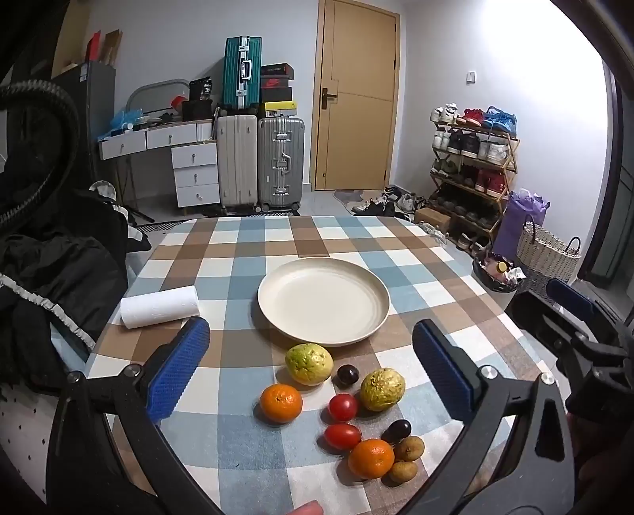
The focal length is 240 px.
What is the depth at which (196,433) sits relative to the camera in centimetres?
20.2

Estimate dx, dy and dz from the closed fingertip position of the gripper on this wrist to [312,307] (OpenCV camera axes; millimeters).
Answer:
(3, 66, 281)

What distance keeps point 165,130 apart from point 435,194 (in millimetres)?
2441

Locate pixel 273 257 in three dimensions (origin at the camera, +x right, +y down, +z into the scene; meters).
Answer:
(-0.086, 0.021, 0.560)

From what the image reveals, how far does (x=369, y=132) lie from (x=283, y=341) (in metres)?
2.692

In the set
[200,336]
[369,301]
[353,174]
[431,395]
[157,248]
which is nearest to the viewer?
[200,336]

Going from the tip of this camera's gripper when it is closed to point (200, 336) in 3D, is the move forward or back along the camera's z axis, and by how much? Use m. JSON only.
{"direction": "back", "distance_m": 0.034}

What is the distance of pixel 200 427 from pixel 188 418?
20 millimetres

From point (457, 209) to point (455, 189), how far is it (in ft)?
0.988

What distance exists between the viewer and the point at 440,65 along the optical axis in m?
1.749

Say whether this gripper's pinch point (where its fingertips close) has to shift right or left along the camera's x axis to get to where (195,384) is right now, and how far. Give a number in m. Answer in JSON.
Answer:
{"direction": "left", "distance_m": 0.155}

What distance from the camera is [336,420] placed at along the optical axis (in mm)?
231

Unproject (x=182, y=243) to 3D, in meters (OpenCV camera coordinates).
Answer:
(-0.346, -0.014, 0.592)

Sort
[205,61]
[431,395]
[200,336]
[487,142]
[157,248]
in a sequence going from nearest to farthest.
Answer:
[200,336], [431,395], [157,248], [487,142], [205,61]

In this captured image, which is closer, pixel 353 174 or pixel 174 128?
pixel 174 128

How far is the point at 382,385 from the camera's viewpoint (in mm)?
238

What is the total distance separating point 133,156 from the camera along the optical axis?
6.010 ft

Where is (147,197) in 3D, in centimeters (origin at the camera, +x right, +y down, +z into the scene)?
(-171.8, -54.1, 210.7)

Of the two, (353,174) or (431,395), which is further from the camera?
(353,174)

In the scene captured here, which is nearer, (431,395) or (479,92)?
(431,395)

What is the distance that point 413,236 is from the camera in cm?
70.0

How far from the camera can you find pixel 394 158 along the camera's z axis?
278.9cm

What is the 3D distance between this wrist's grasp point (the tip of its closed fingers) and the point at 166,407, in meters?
0.089

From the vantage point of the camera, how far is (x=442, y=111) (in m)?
1.609

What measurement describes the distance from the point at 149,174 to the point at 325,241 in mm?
2290

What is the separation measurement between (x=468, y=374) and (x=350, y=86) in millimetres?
2817

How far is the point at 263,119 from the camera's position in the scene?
174.6 cm
